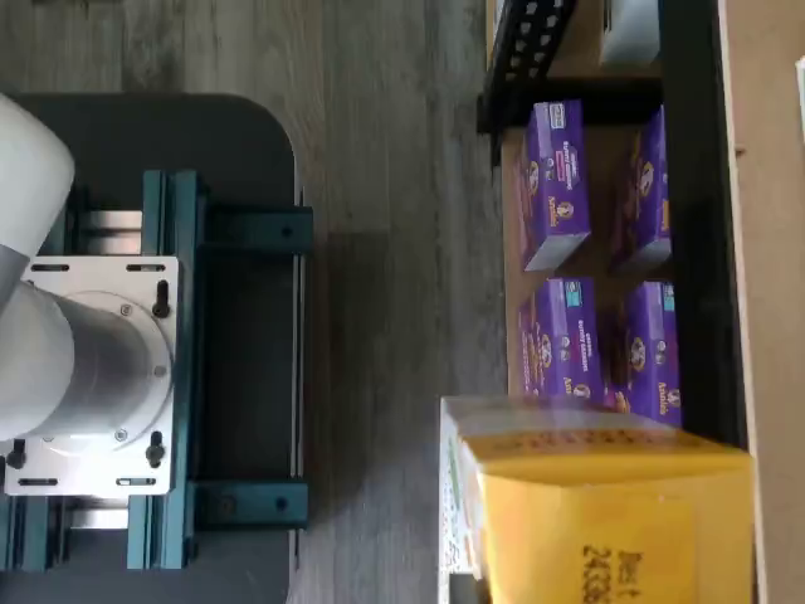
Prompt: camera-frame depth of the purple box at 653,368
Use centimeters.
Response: Close to 73.0cm.

